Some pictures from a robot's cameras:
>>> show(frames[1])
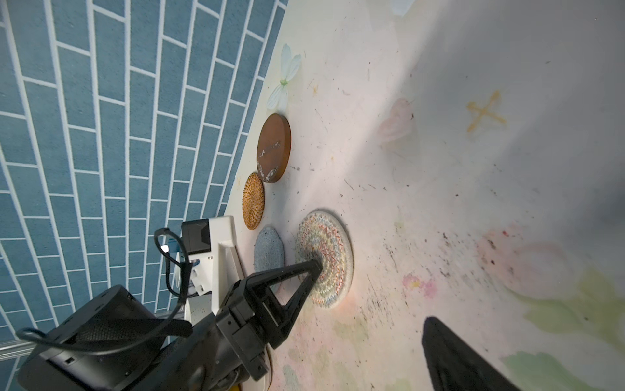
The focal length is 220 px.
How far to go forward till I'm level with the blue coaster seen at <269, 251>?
About 23.7 cm
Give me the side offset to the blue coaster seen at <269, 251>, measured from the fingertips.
7.9 cm to the left
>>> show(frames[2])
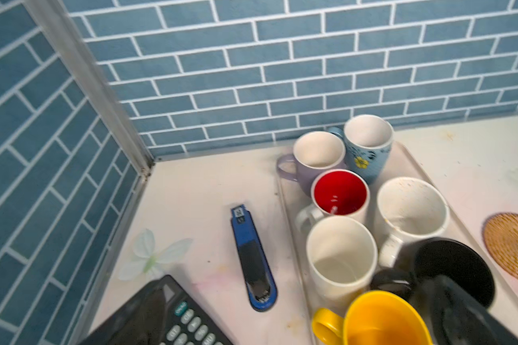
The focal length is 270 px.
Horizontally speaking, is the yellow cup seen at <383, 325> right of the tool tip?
Yep
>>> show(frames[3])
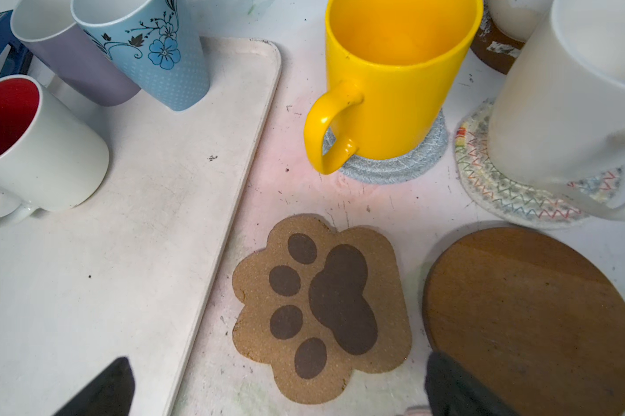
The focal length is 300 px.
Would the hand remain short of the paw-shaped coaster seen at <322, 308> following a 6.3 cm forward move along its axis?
Yep
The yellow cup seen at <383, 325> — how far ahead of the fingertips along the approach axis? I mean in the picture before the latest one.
About 11.0 cm
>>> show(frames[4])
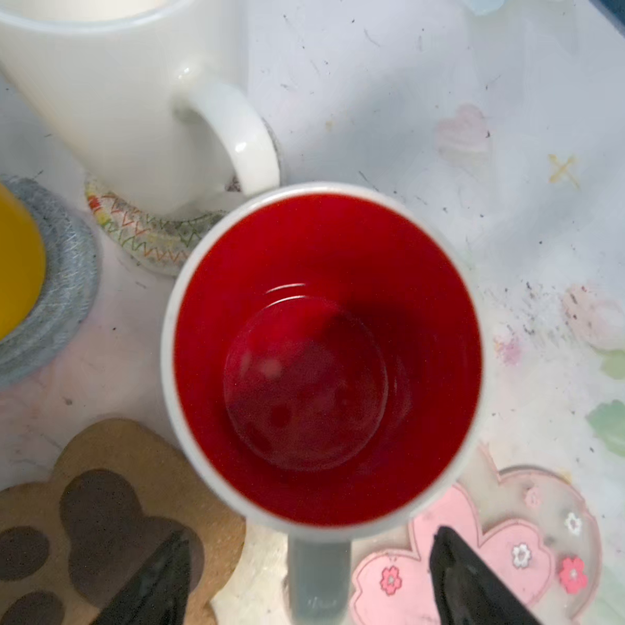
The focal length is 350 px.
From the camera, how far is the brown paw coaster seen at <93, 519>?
About 15.3 cm
